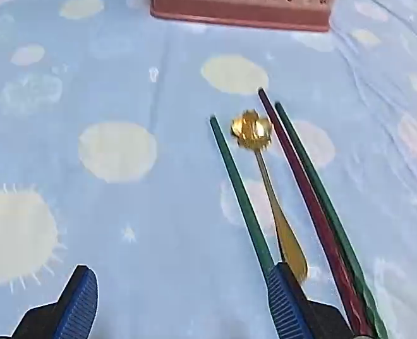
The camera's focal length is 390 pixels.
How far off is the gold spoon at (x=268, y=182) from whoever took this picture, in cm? 24
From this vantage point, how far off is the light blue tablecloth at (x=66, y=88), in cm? 27
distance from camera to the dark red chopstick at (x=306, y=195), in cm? 23
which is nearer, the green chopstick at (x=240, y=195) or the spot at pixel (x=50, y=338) spot at pixel (x=50, y=338)
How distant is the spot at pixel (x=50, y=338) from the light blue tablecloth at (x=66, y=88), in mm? 228
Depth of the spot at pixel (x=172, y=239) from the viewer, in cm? 20
